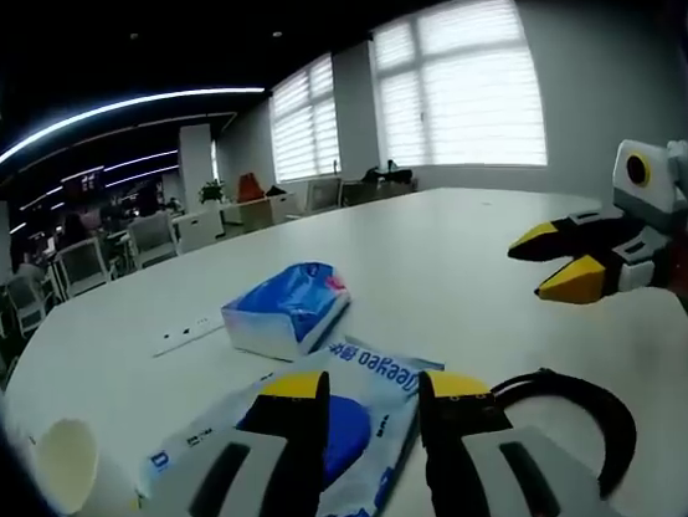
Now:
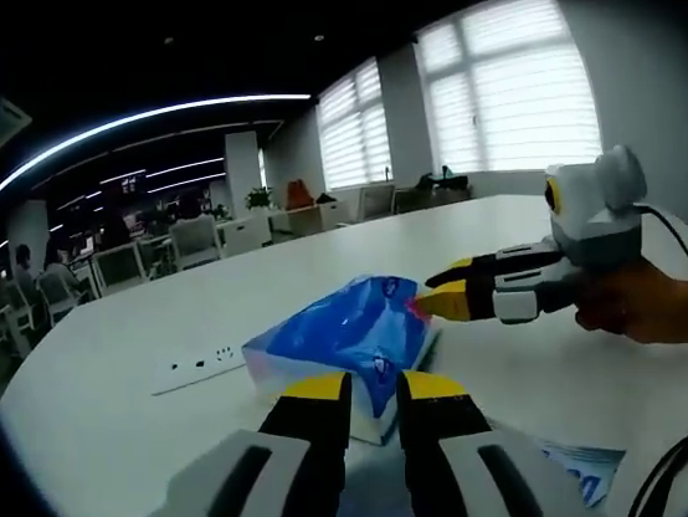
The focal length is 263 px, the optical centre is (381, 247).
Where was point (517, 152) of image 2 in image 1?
[461, 147]
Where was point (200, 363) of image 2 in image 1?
[186, 331]
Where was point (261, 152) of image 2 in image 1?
[214, 144]
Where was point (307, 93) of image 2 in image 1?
[261, 87]
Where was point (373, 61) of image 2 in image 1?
[327, 56]
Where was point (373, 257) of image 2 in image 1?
[314, 248]
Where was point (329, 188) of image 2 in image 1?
[279, 180]
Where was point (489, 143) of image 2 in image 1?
[436, 138]
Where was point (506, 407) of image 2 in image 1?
[389, 343]
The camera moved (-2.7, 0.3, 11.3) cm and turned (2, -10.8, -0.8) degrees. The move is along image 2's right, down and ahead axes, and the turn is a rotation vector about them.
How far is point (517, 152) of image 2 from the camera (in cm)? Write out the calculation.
Match in image 1: (461, 147)
Lens distortion: too large to triangulate
Depth ≈ 204.4 cm
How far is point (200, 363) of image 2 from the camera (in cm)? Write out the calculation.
Match in image 1: (186, 331)
Lens distortion: too large to triangulate
Depth ≈ 20.7 cm
